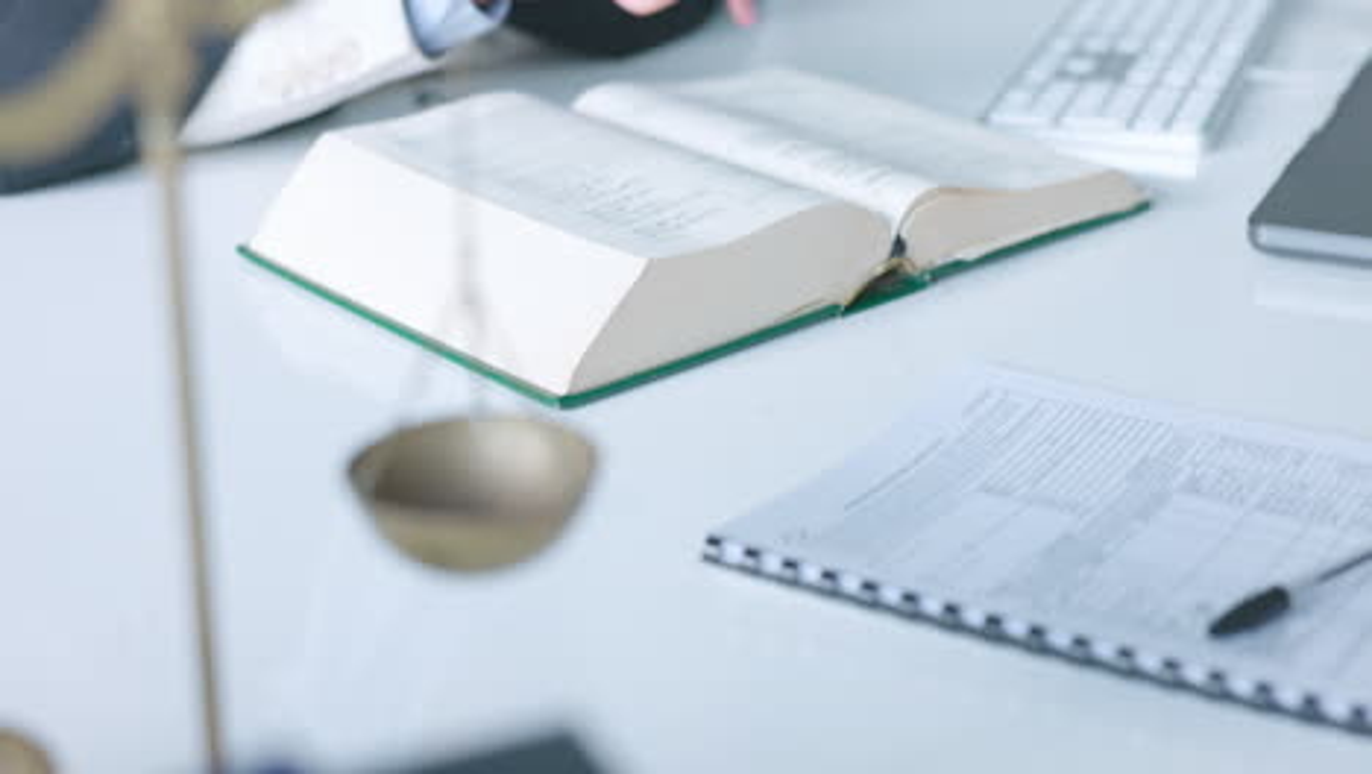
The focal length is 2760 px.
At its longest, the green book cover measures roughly 39.0 cm.
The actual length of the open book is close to 38.0 cm.
